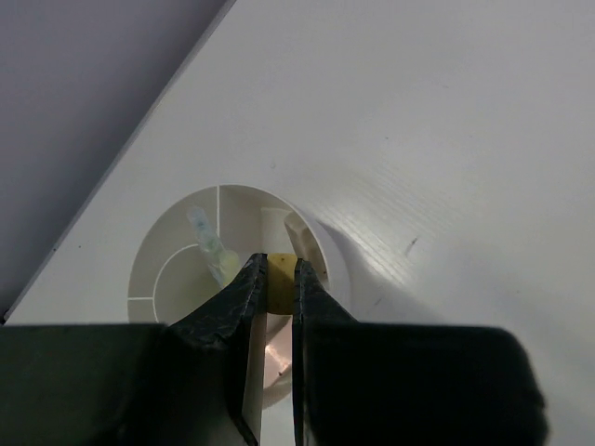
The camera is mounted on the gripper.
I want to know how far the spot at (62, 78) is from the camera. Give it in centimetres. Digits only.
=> 36.3
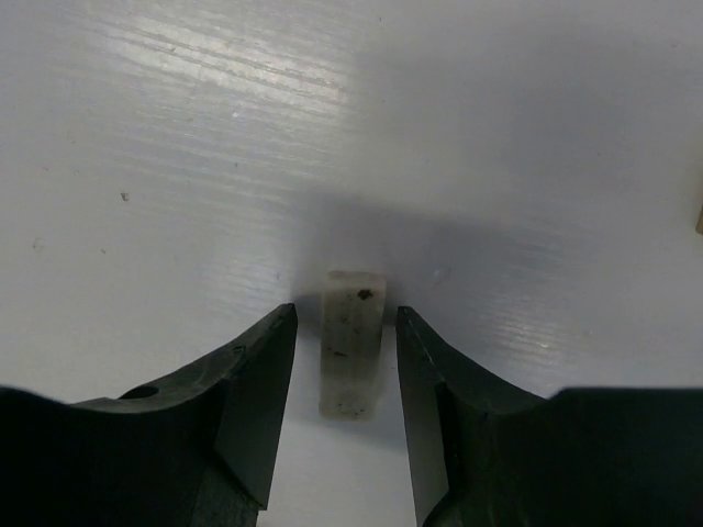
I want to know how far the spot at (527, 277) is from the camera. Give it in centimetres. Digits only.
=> 14.2
